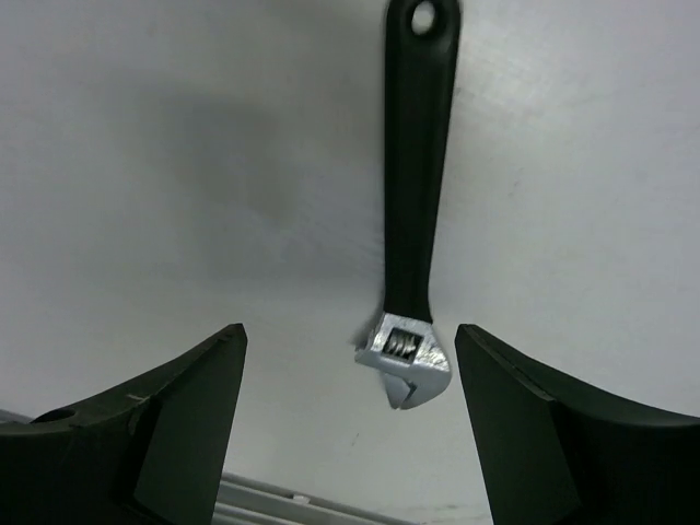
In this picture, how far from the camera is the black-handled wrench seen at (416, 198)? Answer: 17.2cm
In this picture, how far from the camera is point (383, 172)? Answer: 17.2cm
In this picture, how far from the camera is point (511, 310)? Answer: 20.6cm
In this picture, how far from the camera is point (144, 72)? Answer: 15.2cm
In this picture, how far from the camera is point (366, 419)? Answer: 24.8cm
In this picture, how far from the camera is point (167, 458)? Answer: 8.7cm
